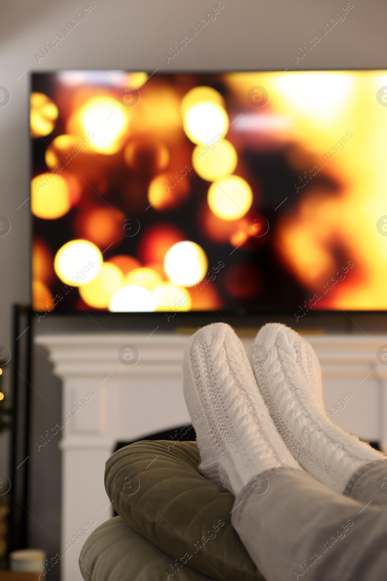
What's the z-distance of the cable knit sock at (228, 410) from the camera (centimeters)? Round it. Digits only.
89

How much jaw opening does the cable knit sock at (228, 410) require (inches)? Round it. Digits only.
4

